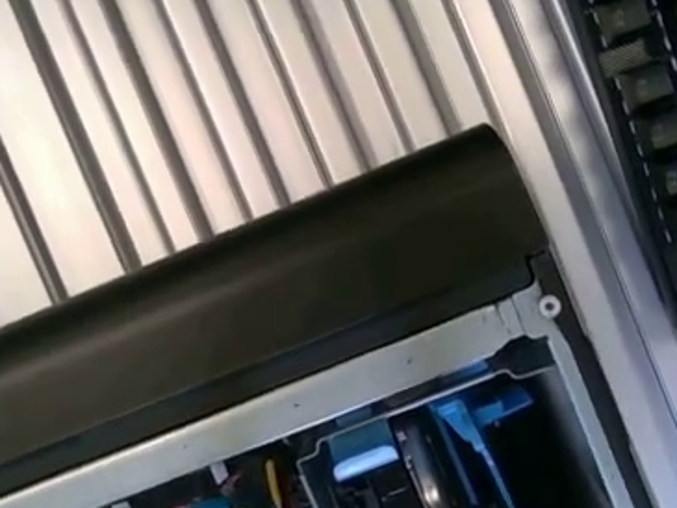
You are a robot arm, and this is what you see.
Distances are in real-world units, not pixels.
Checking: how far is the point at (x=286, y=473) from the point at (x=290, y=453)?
0.2 in
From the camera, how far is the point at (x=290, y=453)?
About 7.7 in from the camera.
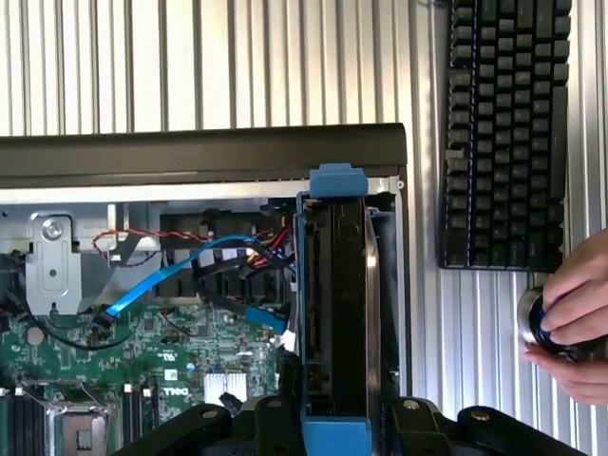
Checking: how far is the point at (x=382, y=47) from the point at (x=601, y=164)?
10.9 in
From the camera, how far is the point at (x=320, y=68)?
About 16.5 in from the camera.
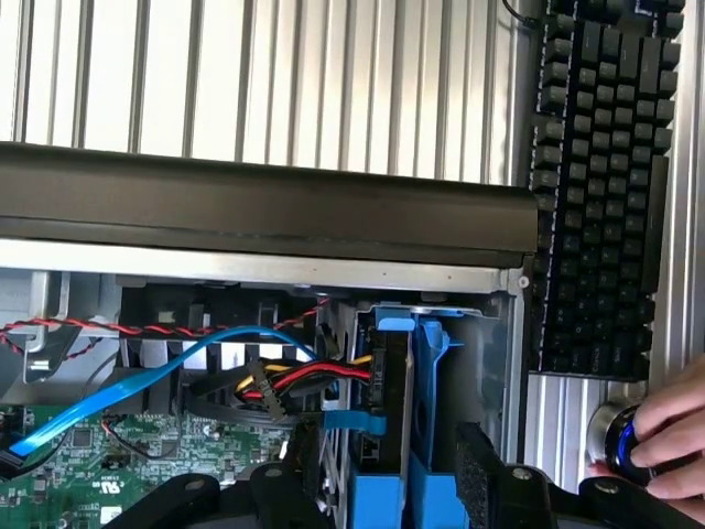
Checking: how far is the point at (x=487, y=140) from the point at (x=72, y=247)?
12.5 in
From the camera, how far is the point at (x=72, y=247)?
About 6.4 in from the camera.
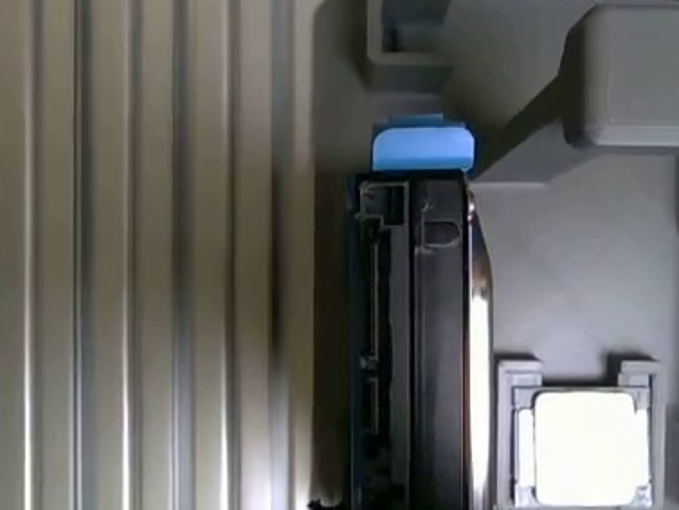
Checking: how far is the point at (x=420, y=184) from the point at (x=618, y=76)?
2.1 in
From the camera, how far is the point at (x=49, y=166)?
About 11.3 in from the camera.
